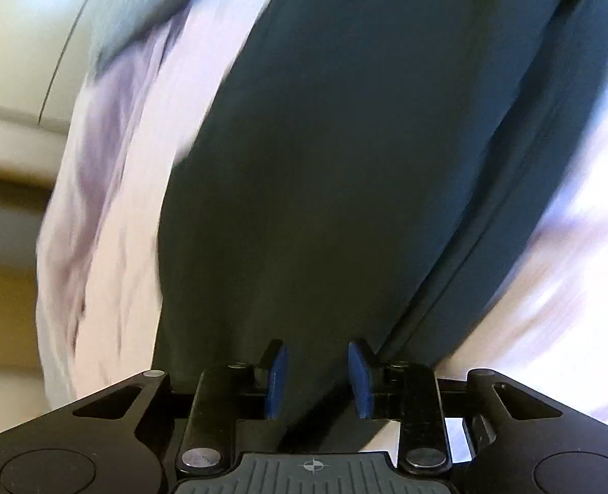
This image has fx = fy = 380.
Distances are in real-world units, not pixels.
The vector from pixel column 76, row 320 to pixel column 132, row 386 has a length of 808 mm.
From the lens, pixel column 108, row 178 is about 662 mm away.
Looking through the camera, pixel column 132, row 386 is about 80 mm away.
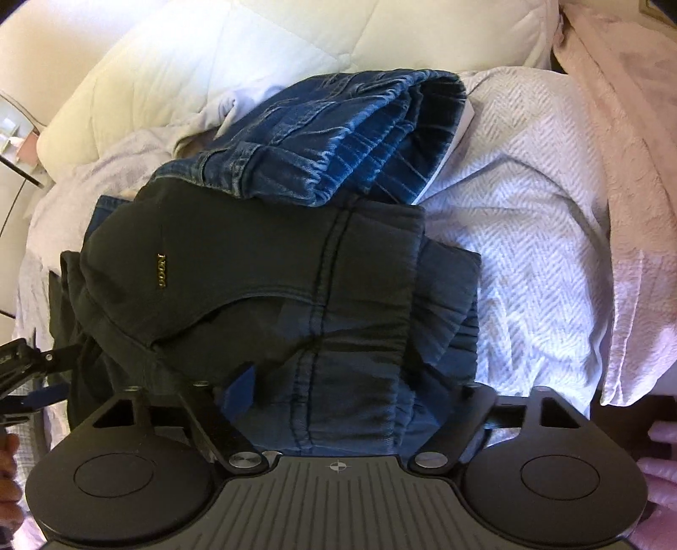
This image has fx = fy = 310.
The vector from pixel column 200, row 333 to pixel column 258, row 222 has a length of 69 mm.
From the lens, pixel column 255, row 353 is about 149 mm away.
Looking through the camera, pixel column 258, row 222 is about 160 mm away.
